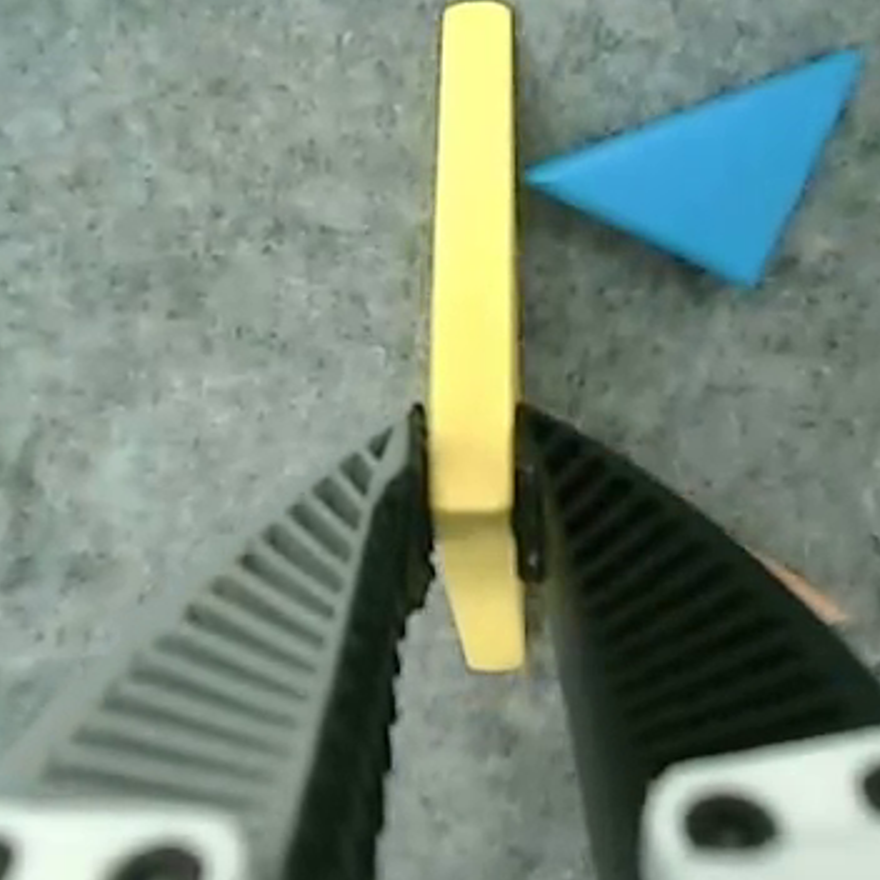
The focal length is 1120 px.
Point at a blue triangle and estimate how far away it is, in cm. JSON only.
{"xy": [711, 168], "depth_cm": 13.2}
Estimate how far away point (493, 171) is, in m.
0.13
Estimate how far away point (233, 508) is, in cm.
14.4
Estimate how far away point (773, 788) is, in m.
0.07
